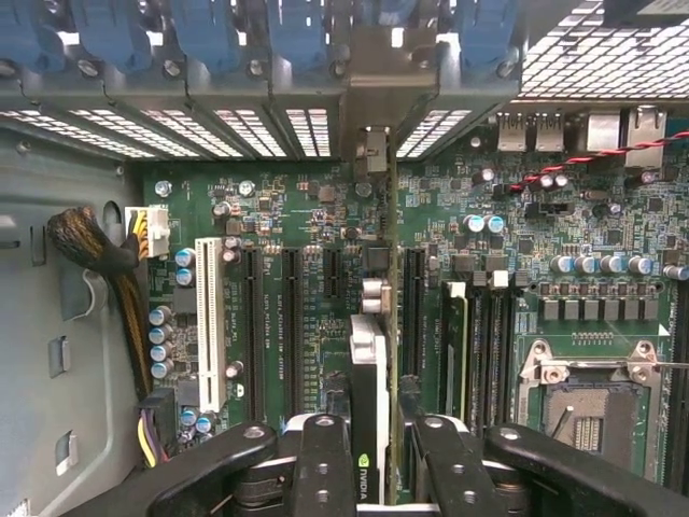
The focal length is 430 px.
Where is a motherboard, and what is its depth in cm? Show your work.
Location: (536, 309)
Edges: (150, 286), (677, 314)
Size in pixels = sqrt((677 - 150)^2 + (314 - 286)^2) = 528 px
Actual size: about 27.5 cm
Depth = focal length * actual size / size in pixels = 430 * 27.5 / 528 = 22.4 cm
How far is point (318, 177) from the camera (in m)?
0.212
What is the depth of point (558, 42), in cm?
12.2
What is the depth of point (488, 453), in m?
0.100
